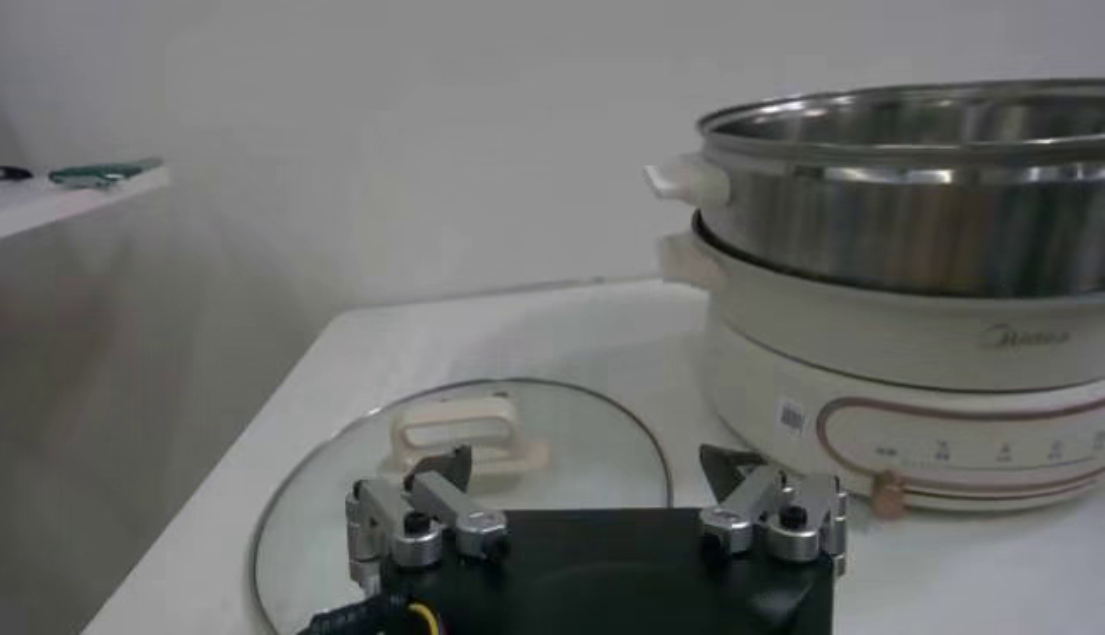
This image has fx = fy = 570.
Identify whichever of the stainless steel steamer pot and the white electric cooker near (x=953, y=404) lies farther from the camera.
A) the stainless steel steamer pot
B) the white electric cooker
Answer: B)
